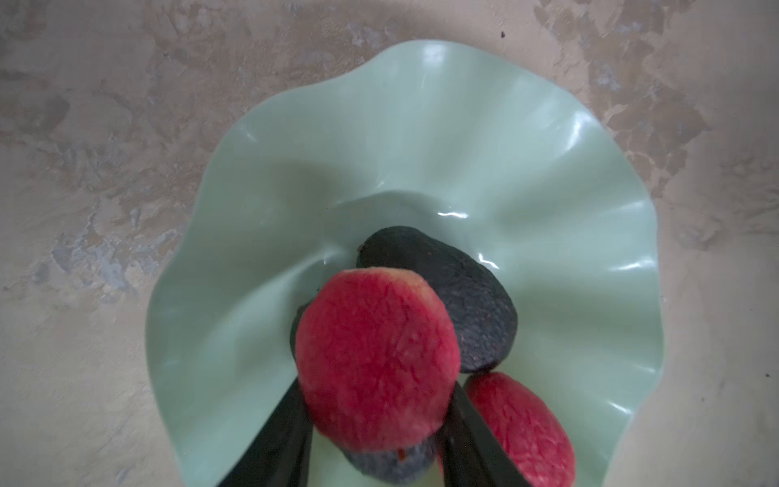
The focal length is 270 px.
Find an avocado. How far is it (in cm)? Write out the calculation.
Pixel: (469, 289)
Edges: (384, 228), (507, 353)
Size in the image = sqrt((507 - 384)^2 + (353 - 228)^2) = 175 px
True size: about 8.4 cm
Depth = focal length * true size / size in the image = 270 * 8.4 / 175 = 13.0 cm
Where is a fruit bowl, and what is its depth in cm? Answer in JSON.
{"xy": [436, 141], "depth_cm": 13.5}
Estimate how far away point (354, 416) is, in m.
0.07
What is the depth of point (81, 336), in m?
0.15
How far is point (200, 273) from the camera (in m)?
0.10
